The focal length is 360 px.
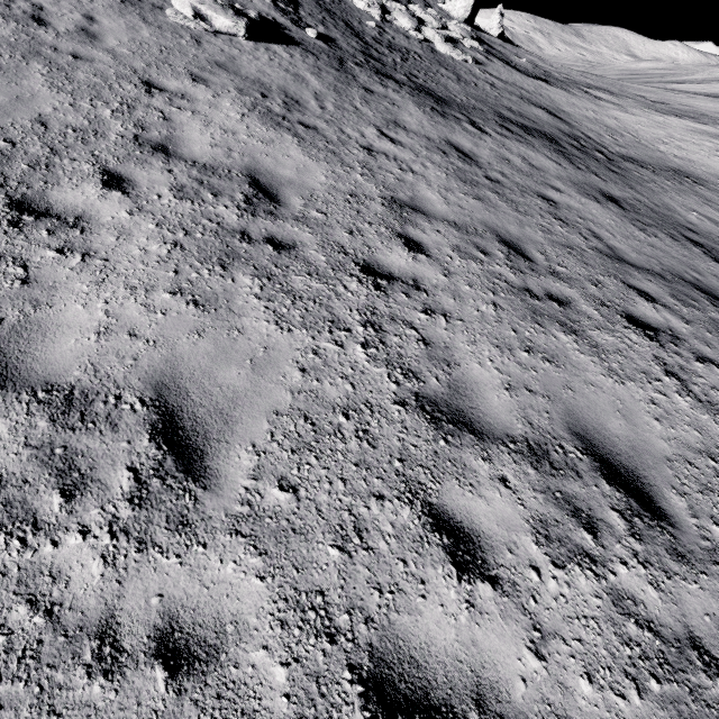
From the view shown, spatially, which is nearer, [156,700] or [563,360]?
[156,700]

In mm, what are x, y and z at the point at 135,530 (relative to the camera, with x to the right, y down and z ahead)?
(-1538, 1176, 2467)

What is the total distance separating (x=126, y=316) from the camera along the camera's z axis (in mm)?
3518

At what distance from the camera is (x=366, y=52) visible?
1280cm

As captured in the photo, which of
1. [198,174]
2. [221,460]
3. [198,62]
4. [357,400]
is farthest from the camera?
[198,62]

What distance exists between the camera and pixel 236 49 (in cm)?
895

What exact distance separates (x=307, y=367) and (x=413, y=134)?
25.8 feet

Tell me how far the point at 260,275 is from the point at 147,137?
11.6 ft

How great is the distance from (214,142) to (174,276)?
3.43 metres

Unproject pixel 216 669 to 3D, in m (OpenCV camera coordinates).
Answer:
(-0.85, 1.83, 2.12)

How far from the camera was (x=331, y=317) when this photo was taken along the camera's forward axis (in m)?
4.12

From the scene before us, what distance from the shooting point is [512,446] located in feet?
11.5

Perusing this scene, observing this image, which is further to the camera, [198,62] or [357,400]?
[198,62]

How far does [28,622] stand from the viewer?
6.88 feet

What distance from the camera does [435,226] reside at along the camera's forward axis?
599 cm

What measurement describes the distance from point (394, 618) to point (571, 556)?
1592 mm

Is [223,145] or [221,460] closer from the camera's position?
[221,460]

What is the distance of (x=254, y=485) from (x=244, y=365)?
3.84 feet

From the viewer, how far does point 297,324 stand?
3938 millimetres

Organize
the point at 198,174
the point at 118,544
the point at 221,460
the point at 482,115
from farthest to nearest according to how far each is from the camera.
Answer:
1. the point at 482,115
2. the point at 198,174
3. the point at 221,460
4. the point at 118,544

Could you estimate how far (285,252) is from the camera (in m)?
4.67

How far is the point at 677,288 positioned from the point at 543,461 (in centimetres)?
574

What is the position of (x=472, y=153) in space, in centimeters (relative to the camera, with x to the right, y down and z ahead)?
(284, -518, 903)
